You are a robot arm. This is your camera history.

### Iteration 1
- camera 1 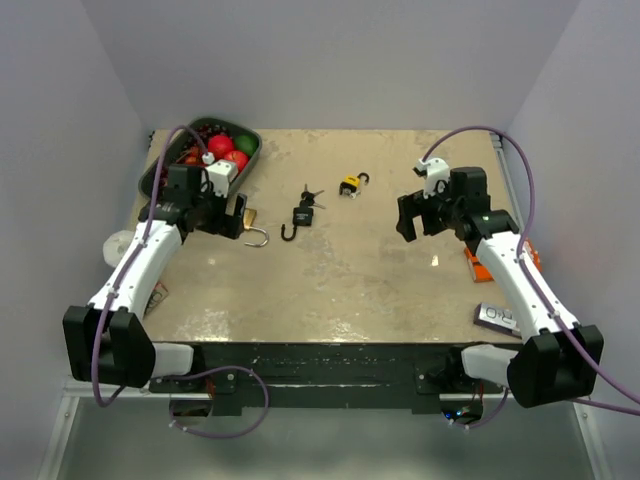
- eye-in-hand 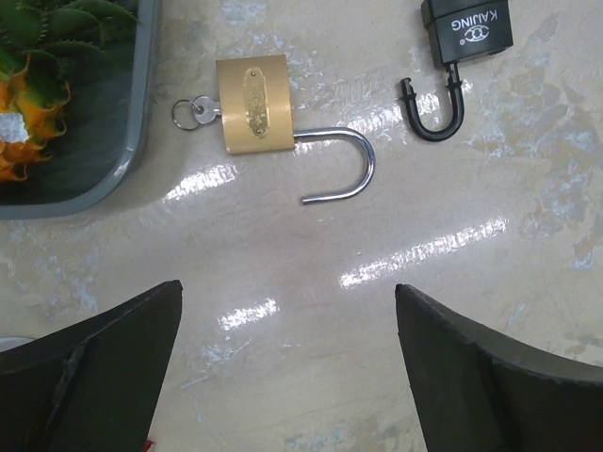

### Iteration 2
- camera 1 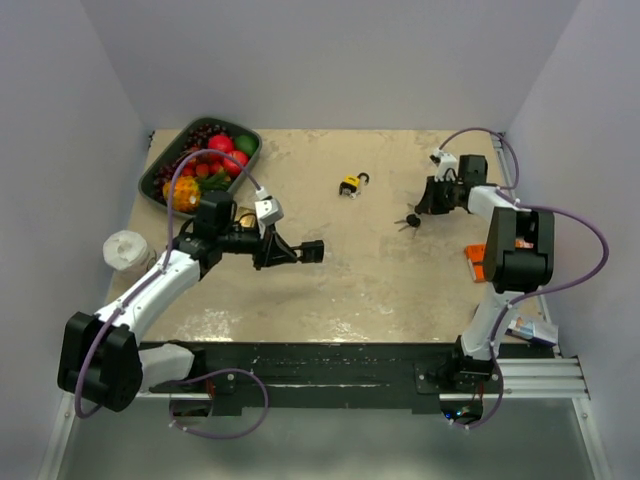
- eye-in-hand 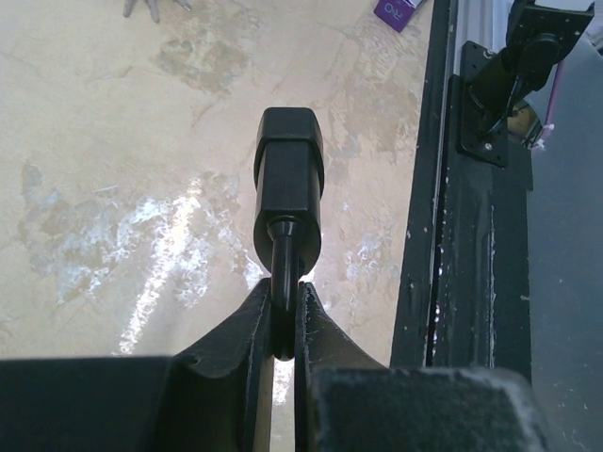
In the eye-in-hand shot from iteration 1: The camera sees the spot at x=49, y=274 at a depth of twenty-eight centimetres.
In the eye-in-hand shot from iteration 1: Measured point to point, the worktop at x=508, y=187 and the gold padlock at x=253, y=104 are twenty-one centimetres apart.
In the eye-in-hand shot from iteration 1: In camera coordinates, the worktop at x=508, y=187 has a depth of twenty-nine centimetres.
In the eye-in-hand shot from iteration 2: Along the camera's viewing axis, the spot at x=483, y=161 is forty-four centimetres out.
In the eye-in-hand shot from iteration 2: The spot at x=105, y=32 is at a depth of thirty-five centimetres.
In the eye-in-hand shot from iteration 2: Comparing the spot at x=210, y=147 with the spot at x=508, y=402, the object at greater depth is the spot at x=210, y=147.
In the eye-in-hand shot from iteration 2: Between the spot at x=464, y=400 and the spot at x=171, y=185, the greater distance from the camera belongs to the spot at x=171, y=185.
